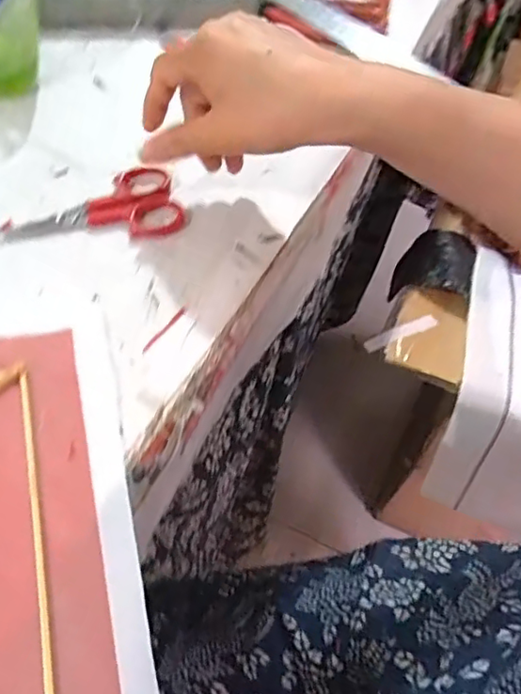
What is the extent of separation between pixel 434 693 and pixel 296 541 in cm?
72.2

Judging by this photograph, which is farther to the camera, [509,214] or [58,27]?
[58,27]

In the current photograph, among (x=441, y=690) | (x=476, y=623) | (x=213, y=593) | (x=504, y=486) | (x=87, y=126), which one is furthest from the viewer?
(x=504, y=486)

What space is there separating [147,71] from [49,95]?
8.5 centimetres

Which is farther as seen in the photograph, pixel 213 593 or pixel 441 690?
pixel 213 593

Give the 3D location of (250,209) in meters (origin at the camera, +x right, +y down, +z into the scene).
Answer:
(-0.008, -0.093, 0.422)

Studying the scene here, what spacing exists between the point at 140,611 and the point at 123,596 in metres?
0.011

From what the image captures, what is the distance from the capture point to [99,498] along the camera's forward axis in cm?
28.6

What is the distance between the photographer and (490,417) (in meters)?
0.578

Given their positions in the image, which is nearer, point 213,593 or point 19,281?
point 19,281

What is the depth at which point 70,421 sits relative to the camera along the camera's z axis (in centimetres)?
31.1

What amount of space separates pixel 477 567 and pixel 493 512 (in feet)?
0.773

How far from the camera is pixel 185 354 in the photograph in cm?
34.8

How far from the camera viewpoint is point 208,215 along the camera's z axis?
16.34 inches

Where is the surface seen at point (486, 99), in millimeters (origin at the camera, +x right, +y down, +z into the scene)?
(117, -127, 341)

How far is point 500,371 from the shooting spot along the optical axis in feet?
1.946

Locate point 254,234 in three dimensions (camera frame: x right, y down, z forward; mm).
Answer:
(-6, -74, 409)

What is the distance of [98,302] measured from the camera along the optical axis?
366mm

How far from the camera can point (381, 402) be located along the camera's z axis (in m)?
0.943

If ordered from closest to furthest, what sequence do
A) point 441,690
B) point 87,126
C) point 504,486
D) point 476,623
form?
point 441,690
point 476,623
point 87,126
point 504,486

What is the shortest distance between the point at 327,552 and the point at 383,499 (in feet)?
0.559

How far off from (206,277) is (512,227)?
0.186 metres

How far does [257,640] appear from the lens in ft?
1.563
